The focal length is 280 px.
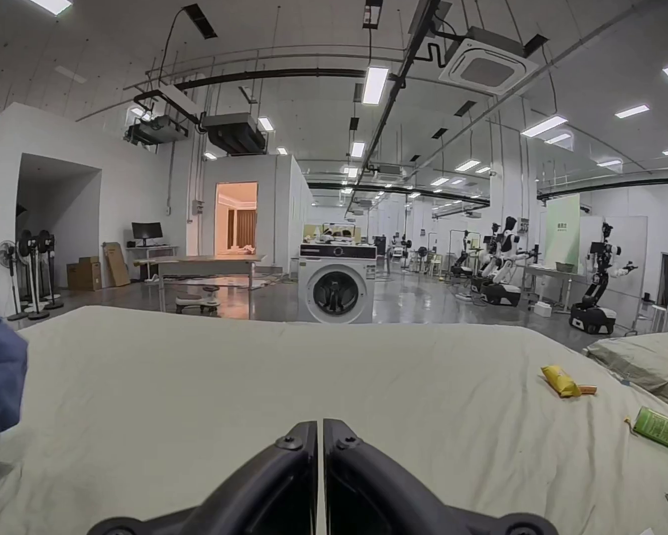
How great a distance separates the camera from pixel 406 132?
29.001 feet

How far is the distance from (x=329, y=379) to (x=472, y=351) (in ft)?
1.485

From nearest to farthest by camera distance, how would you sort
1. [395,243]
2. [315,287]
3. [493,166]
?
1. [315,287]
2. [493,166]
3. [395,243]

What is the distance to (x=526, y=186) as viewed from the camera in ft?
19.802

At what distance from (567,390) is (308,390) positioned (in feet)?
1.909

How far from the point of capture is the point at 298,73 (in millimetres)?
4017

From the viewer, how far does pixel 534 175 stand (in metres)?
5.986

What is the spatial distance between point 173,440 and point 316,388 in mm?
290

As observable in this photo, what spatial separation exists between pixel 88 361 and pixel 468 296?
585.4cm

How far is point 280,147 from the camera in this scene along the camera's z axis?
368.96 inches

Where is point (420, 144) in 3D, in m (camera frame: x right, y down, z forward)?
(2.989, -4.336, 9.077)

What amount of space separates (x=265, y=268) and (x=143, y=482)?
6.928 meters

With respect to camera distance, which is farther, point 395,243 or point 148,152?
point 395,243

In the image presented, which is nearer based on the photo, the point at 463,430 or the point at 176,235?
the point at 463,430

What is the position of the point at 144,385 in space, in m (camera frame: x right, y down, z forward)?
(-0.393, 0.233, 0.460)

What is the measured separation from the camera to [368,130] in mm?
9205

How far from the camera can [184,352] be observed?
648 millimetres

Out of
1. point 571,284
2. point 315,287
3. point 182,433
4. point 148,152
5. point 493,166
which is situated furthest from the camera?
point 493,166

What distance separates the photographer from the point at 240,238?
7645 mm

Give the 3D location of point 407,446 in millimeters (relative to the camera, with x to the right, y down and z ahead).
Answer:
(112, 262, 355)

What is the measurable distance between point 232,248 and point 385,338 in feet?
24.763

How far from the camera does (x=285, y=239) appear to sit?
6973mm

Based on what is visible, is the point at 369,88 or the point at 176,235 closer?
the point at 369,88
